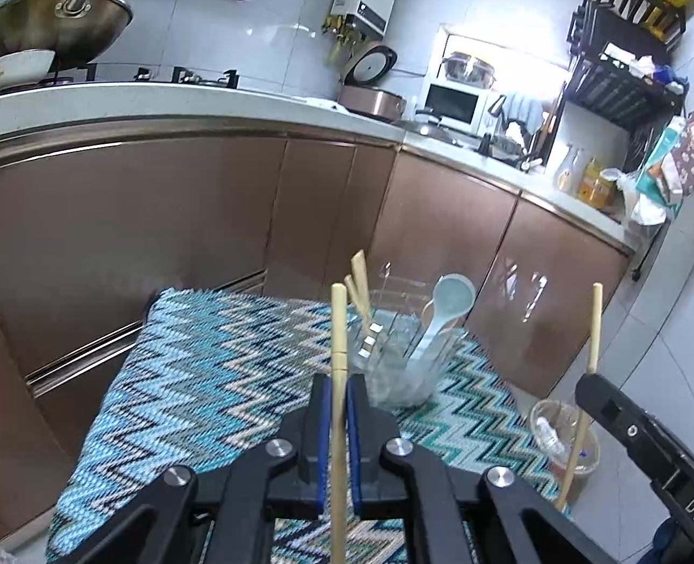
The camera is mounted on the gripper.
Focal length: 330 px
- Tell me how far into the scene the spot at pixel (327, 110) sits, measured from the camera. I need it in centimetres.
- The depth is 65.4 cm.
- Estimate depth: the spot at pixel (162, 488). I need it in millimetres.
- The depth is 57 mm.
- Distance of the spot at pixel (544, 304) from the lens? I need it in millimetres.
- Around 992 mm.
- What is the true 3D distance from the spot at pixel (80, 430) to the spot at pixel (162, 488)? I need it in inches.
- 22.9 in
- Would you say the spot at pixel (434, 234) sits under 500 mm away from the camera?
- no
